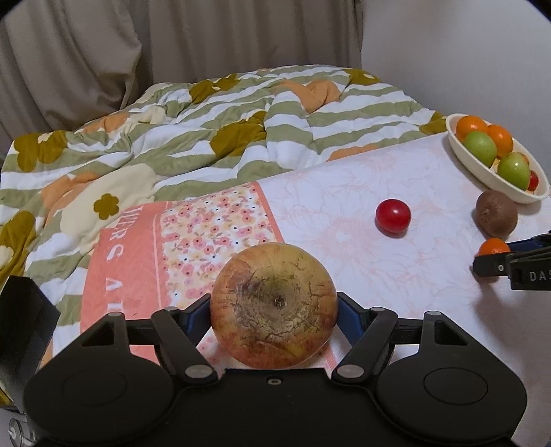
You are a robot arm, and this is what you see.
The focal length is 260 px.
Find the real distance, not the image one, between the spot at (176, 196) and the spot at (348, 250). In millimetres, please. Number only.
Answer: 437
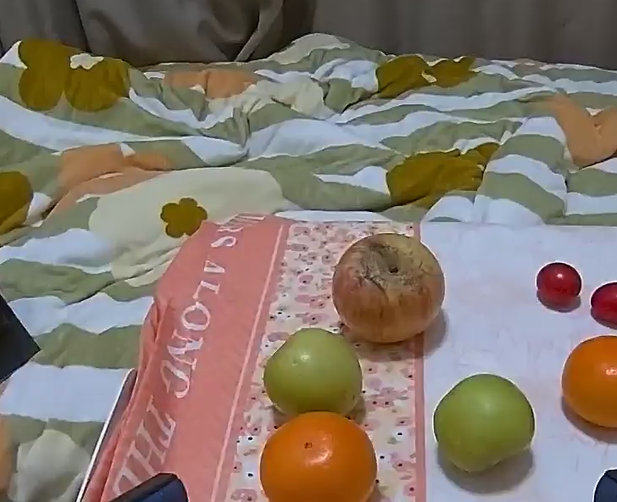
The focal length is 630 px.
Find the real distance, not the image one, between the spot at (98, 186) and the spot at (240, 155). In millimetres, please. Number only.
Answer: 255
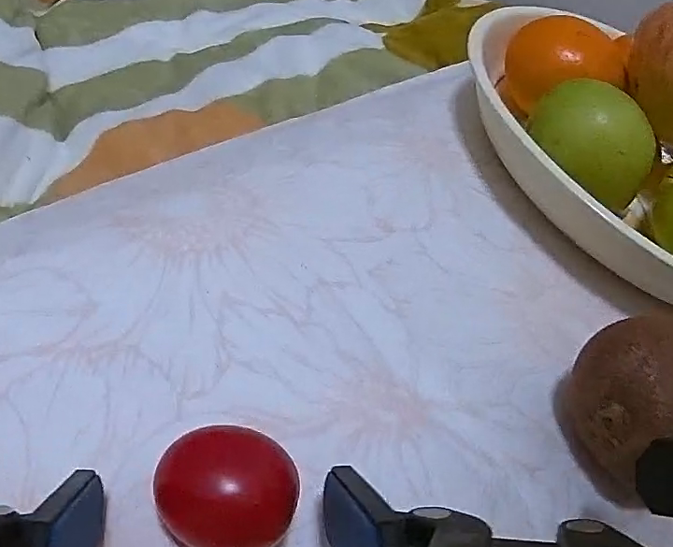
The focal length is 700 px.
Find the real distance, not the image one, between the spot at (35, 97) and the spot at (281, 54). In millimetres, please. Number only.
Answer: 206
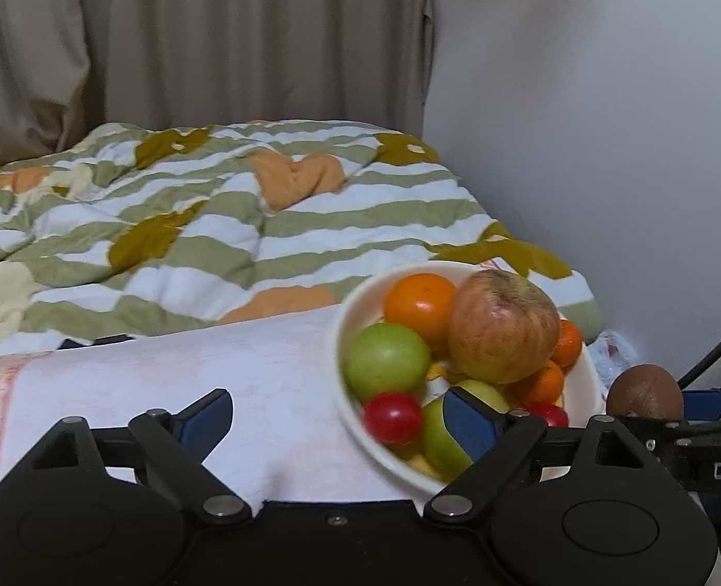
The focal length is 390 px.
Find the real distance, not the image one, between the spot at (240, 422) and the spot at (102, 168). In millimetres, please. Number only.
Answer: 896
